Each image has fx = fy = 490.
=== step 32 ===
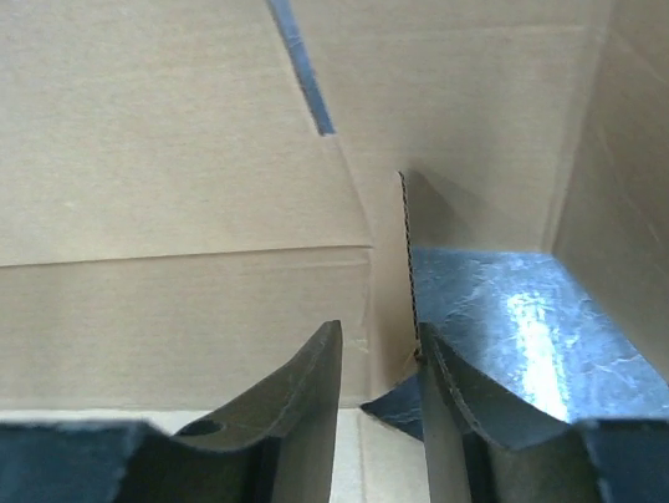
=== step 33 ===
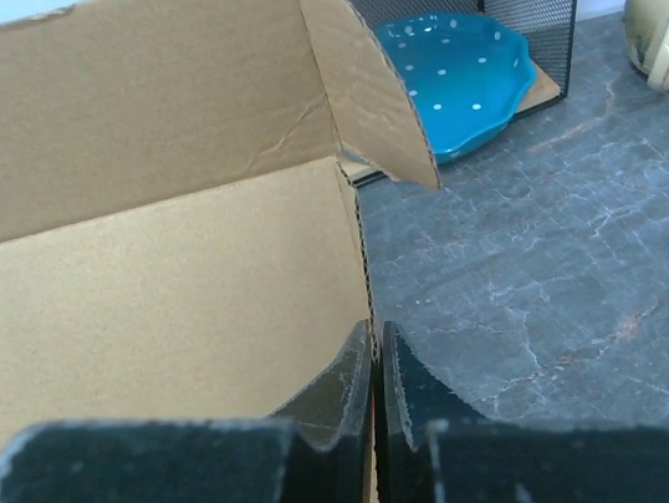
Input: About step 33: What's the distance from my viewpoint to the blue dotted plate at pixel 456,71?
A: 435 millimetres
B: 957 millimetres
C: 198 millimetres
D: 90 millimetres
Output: A
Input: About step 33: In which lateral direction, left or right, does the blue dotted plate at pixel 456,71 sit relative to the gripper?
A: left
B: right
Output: B
